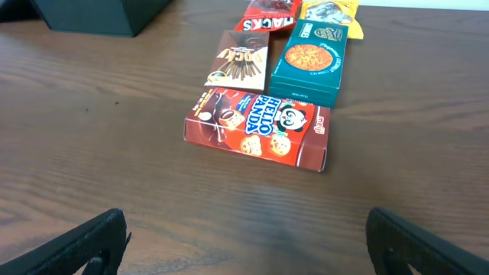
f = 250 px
[request] Estimate the distance from the camera to the Hello Panda box at (259, 130).
a. 29.3 inches
b. 9.6 inches
c. 16.7 inches
[reply] b
[request] To get my fingers lined up with the Hello Panda box at (259, 130), which way and how far do I move sideways?
[reply] right by 0.6 inches
